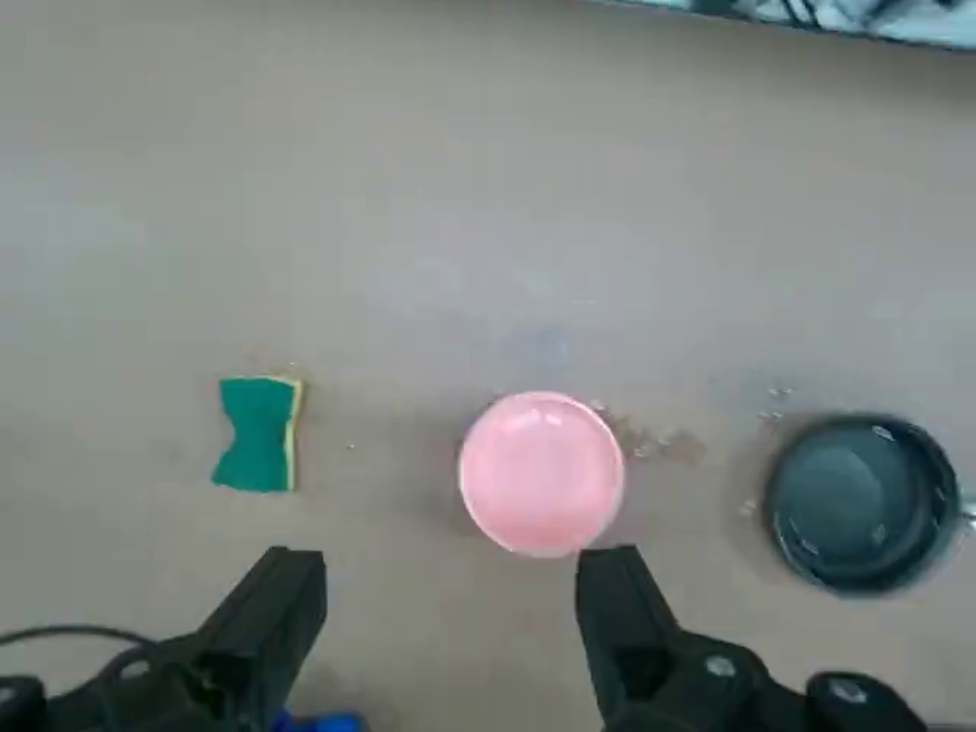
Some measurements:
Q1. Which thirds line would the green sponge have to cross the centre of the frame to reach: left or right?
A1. right

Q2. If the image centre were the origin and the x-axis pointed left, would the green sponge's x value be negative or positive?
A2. positive

